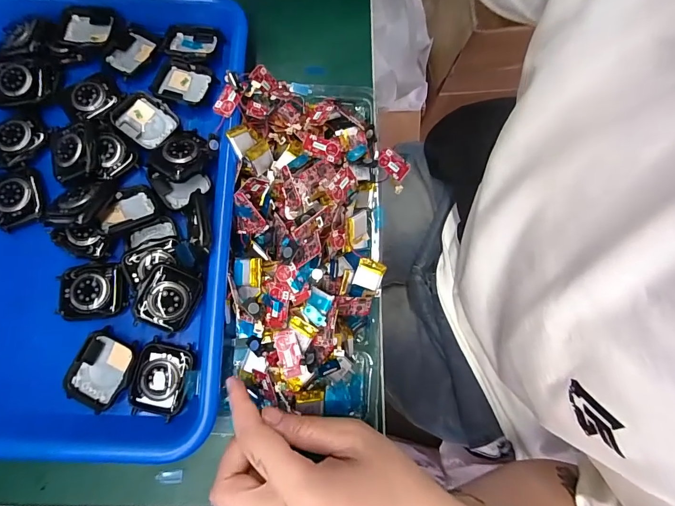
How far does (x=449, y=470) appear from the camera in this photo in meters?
0.762

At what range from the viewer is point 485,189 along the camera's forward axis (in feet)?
1.020

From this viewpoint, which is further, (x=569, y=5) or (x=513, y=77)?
(x=513, y=77)

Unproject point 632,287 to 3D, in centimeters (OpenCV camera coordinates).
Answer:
(14.2, 1.6, 19.7)

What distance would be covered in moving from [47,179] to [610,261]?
35.5 centimetres

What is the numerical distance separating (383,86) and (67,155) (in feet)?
2.147

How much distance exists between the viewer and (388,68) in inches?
29.92

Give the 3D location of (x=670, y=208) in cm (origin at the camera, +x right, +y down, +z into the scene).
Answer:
(14.7, -2.0, 18.0)

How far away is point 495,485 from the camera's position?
279 mm

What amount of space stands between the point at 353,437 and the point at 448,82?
2.393 ft

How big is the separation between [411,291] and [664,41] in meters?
0.292

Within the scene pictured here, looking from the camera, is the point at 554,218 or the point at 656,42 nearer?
the point at 656,42

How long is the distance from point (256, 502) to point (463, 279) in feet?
0.797

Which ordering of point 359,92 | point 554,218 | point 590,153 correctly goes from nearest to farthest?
1. point 590,153
2. point 554,218
3. point 359,92

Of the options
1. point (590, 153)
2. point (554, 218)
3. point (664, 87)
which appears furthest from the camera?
point (554, 218)

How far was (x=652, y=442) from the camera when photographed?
7.31 inches

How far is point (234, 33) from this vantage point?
0.287m

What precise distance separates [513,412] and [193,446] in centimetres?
30.3

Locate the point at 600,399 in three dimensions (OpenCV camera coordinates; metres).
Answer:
(0.133, 0.074, 0.209)

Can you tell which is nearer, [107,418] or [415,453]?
[107,418]

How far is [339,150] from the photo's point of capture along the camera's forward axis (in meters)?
0.282

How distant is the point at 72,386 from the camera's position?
23.1 cm

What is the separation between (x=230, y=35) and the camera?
29.2 cm
